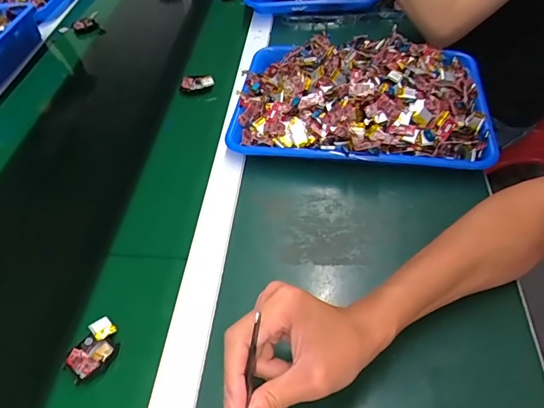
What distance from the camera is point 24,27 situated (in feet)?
2.493

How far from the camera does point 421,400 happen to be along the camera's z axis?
1.187 ft

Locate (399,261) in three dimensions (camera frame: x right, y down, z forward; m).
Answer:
(0.133, 0.061, 0.446)

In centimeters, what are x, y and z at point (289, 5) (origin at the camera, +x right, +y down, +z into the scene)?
(3.1, -35.5, 75.9)

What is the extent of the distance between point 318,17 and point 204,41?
220 mm

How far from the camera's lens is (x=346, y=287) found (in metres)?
0.431

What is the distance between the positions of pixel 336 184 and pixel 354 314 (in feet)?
0.751

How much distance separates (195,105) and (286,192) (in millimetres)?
247

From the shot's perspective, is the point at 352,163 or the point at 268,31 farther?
the point at 268,31

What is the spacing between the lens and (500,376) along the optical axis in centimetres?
36.6

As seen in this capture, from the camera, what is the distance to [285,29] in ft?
2.603

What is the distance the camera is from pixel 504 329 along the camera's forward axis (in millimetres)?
390

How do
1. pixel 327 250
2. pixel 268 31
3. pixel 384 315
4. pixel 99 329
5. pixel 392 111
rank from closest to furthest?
pixel 384 315 < pixel 99 329 < pixel 327 250 < pixel 392 111 < pixel 268 31

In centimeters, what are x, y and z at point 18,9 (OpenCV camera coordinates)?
(-45.9, -35.2, 77.0)

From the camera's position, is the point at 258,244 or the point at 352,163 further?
the point at 352,163

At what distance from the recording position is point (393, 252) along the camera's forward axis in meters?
0.453

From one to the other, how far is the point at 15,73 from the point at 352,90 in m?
0.595

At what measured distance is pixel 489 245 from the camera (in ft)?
1.238

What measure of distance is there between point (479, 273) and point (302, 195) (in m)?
0.212

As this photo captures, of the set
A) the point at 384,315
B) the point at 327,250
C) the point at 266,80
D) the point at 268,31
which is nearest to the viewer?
the point at 384,315

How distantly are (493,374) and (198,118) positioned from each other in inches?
20.41

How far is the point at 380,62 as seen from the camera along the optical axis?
573 mm
